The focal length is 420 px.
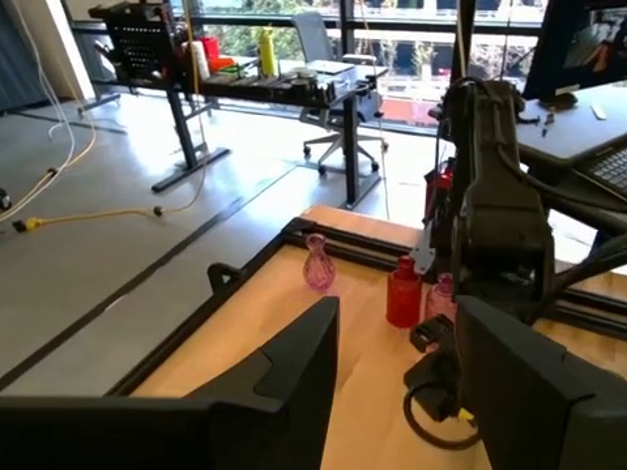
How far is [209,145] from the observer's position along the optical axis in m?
3.655

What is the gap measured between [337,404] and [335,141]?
9.218 ft

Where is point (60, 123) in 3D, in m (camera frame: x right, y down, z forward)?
(-2.472, -1.100, 4.417)

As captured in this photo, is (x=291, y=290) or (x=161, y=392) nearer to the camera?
(x=161, y=392)

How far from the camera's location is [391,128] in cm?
366.5

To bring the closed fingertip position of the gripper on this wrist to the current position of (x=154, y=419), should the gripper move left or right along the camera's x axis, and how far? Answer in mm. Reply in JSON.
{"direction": "left", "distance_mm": 34}

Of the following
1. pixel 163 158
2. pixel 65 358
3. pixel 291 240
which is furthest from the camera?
pixel 163 158

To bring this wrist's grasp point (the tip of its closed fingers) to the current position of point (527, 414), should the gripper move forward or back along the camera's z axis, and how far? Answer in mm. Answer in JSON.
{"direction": "back", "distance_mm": 42}

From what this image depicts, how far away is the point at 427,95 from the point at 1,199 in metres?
3.153

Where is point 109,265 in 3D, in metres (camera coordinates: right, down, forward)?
(-1.108, 0.168, 2.424)

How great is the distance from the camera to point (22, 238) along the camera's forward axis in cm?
273.3

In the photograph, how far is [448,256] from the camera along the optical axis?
2.500ft

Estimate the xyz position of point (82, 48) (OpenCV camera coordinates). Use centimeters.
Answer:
(-230.5, -187.5, 449.8)

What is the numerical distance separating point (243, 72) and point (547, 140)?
6.183 feet

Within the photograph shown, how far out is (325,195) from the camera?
287.7cm

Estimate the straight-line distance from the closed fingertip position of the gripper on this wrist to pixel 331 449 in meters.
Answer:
0.527

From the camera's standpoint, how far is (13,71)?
4425 mm

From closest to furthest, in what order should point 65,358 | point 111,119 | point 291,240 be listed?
point 291,240, point 65,358, point 111,119

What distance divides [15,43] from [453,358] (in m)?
5.340

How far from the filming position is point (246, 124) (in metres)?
4.026

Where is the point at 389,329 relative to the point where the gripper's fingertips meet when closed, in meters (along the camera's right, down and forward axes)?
(0.112, 0.145, 0.617)

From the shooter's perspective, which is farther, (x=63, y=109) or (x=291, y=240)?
(x=63, y=109)

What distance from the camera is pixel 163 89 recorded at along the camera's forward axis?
243.8cm

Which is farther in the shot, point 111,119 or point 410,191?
point 111,119

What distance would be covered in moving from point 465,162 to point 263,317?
453mm

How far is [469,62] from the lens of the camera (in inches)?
44.49

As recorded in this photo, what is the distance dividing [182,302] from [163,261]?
15.22 inches
